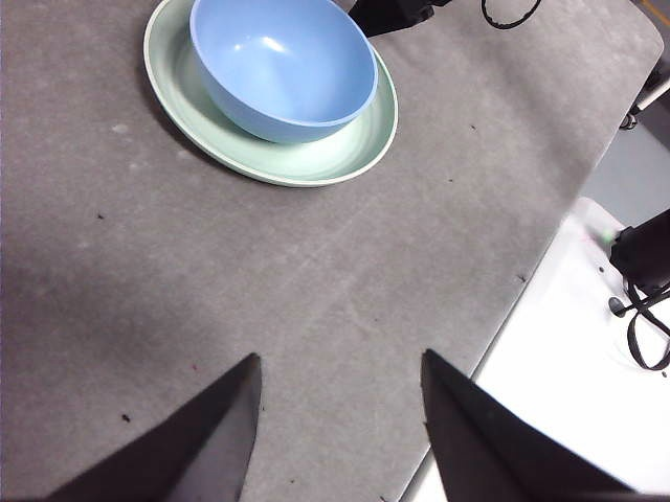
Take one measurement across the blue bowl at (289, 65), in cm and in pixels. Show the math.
True span ≈ 13.2 cm
Edge pixels: (201, 71), (376, 71)
Span in pixels = 376 − 201 = 175 px
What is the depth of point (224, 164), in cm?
32.3
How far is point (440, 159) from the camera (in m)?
0.438
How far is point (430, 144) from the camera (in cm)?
44.2
